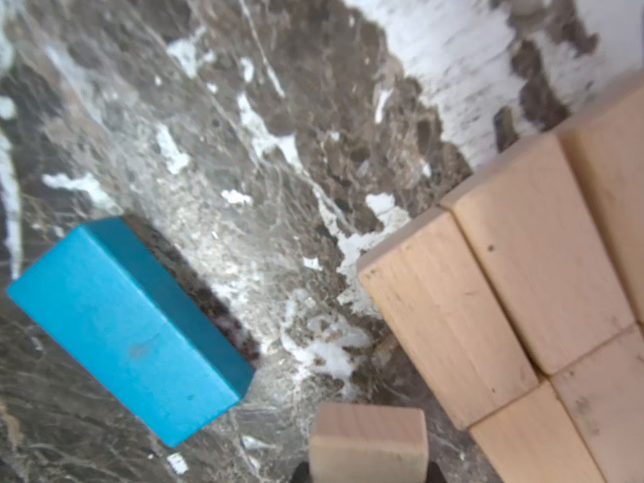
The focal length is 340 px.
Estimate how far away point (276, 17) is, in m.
0.084
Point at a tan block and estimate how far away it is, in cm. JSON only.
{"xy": [519, 208], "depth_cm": 8.7}
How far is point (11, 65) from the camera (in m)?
0.084
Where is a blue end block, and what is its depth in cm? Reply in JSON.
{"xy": [96, 291], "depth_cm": 8.8}
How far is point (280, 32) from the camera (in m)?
0.085
